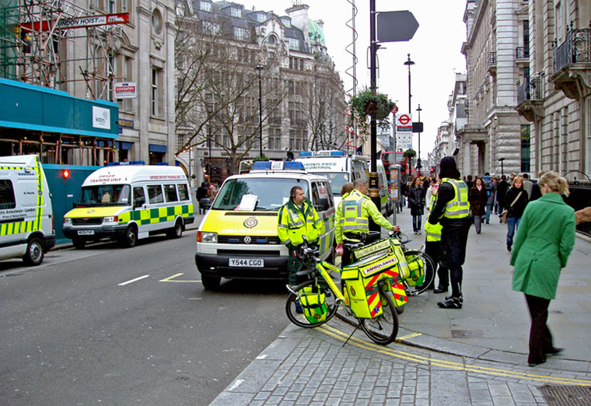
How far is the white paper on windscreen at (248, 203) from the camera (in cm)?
995.3
